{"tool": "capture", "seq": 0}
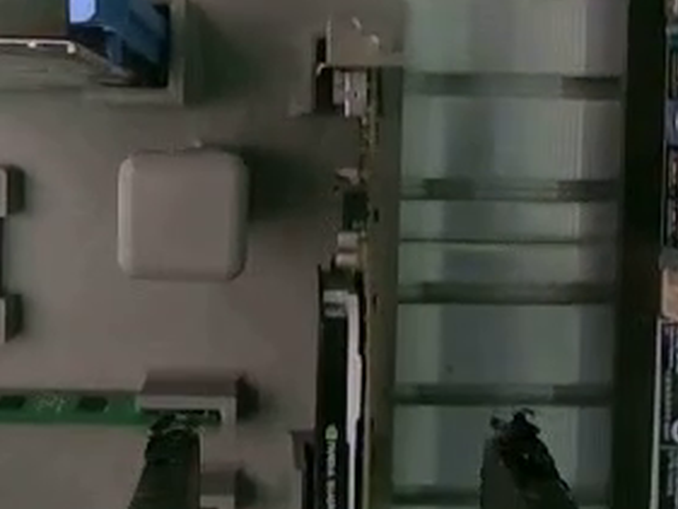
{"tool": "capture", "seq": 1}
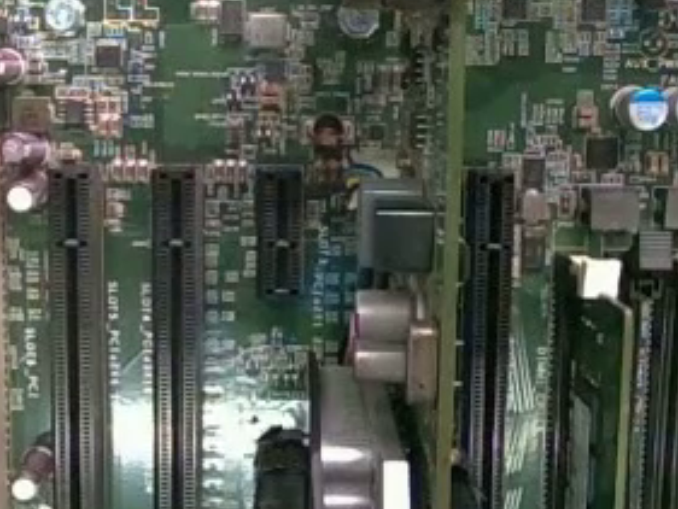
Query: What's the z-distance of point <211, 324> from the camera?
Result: 19.5 centimetres.
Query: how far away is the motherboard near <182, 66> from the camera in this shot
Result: 18.5 centimetres.
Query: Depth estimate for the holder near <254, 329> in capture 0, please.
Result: 36.3 centimetres.
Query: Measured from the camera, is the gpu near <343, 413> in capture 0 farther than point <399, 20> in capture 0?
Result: No.
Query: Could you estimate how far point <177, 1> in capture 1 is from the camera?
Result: 18.3 centimetres.
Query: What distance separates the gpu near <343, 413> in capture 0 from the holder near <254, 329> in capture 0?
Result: 8.2 centimetres.
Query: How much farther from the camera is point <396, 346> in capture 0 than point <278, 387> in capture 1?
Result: 17.0 centimetres.
